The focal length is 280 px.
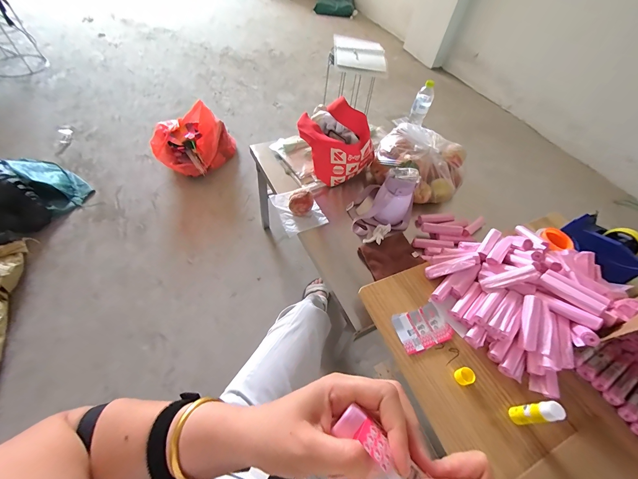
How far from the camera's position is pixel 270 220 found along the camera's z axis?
140.6cm

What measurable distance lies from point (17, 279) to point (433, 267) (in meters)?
1.739

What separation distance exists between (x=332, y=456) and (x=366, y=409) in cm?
4.0

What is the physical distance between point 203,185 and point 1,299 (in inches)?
36.54

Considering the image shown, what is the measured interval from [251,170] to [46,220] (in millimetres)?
1085

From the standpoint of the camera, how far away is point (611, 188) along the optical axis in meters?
1.821

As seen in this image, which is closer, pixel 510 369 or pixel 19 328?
pixel 510 369

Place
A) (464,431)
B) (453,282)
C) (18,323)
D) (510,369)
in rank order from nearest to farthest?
(464,431), (510,369), (453,282), (18,323)

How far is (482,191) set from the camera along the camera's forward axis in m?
2.321

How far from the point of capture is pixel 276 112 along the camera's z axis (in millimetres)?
2045

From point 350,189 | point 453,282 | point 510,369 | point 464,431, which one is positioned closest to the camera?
point 464,431

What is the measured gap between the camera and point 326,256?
84.3 centimetres

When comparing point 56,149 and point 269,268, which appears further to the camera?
point 56,149

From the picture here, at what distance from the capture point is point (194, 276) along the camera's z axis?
1.264m

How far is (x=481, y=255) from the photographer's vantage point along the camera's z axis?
73.7 cm

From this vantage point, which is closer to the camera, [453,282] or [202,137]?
[453,282]

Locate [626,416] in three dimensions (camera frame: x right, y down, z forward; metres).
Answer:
(0.623, 0.358, 0.570)

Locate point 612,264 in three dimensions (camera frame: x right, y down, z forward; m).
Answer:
(0.767, 0.064, 0.734)

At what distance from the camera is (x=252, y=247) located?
4.523 feet

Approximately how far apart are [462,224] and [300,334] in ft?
2.060

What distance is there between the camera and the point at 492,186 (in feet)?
7.451

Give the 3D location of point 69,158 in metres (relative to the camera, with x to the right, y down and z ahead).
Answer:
(-1.674, -0.543, 1.886)

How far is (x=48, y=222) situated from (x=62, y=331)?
0.727m
